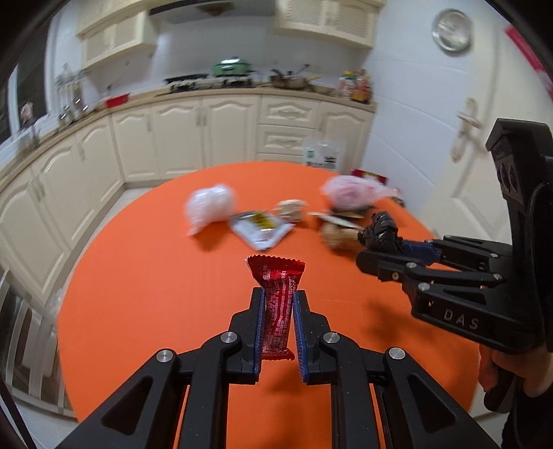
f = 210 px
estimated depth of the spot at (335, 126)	1.39 meters
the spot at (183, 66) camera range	1.45 meters
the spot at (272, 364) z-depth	0.16 meters
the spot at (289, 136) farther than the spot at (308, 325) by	1.38 meters
